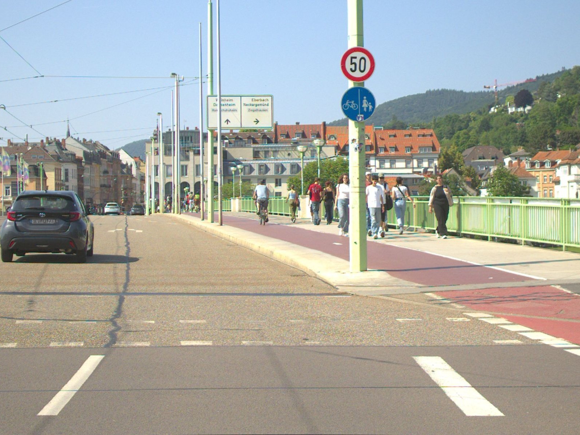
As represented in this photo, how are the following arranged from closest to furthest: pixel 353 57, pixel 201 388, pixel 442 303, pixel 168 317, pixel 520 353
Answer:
pixel 201 388, pixel 520 353, pixel 168 317, pixel 442 303, pixel 353 57

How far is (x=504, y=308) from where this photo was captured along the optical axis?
15624 mm

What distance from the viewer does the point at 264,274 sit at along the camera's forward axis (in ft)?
68.8

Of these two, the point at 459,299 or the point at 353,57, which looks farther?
the point at 353,57

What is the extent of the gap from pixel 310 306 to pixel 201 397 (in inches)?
260

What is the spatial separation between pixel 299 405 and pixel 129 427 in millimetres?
1374

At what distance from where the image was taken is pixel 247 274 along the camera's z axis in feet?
68.8

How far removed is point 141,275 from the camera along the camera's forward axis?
20.5 meters

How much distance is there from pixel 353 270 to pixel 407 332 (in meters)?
7.41

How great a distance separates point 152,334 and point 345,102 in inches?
346

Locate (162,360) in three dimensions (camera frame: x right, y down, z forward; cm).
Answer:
(-111, 123, 1081)

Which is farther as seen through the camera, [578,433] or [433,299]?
[433,299]

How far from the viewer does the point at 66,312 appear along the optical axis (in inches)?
578

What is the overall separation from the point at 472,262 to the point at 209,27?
141 feet

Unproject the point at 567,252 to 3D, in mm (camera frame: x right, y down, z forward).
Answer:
(5179, 649, 23259)

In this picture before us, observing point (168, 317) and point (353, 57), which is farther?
point (353, 57)

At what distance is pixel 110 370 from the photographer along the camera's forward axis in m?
10.2

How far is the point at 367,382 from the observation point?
31.7 feet

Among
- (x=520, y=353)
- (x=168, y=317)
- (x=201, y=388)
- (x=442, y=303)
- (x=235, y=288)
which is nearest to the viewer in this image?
(x=201, y=388)

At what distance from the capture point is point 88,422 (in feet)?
26.3

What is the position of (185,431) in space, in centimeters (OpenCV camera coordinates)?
(-65, 133, 775)

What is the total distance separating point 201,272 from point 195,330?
853 centimetres

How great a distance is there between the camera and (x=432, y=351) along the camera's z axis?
1173cm
